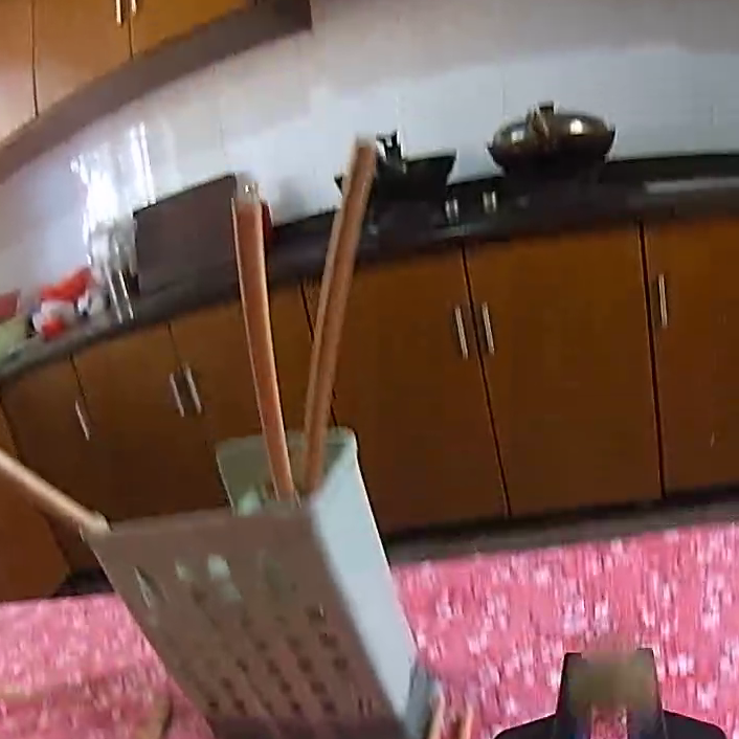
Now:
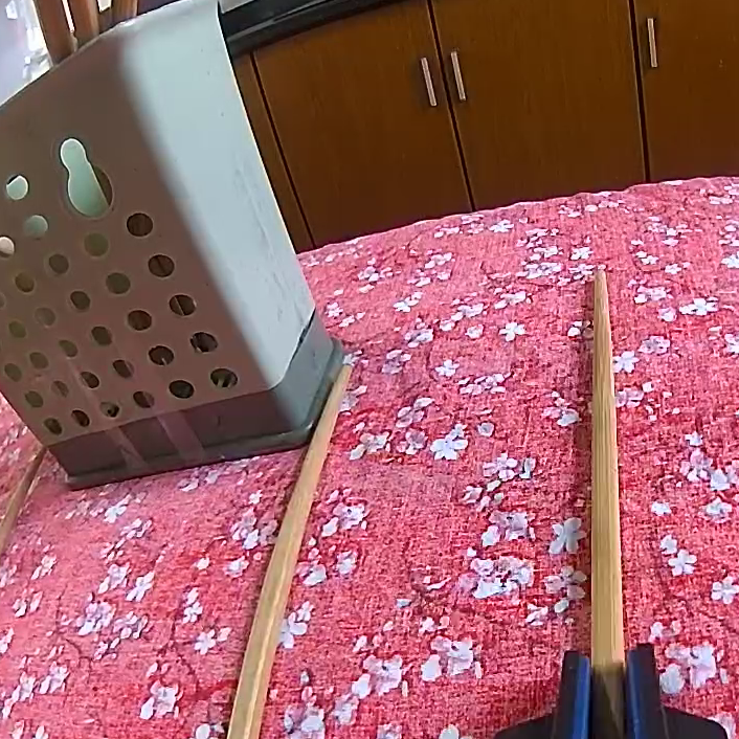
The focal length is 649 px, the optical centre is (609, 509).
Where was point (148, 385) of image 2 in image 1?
[304, 703]
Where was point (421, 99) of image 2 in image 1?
[454, 348]
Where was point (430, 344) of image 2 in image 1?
[498, 685]
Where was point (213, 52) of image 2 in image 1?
[355, 491]
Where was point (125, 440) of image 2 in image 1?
[275, 727]
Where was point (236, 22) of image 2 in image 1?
[286, 241]
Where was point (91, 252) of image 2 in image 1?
[274, 621]
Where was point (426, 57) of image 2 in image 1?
[459, 306]
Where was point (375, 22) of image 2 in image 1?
[414, 268]
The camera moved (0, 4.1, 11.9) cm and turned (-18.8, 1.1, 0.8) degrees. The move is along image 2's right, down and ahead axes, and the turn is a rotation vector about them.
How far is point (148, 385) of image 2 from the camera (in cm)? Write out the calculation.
Same point in image 1: (304, 703)
Lens distortion: too large to triangulate
Depth ≈ 16.9 cm
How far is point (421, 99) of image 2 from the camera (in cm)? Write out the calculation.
Same point in image 1: (454, 348)
Lens distortion: too large to triangulate
Depth ≈ 107.4 cm
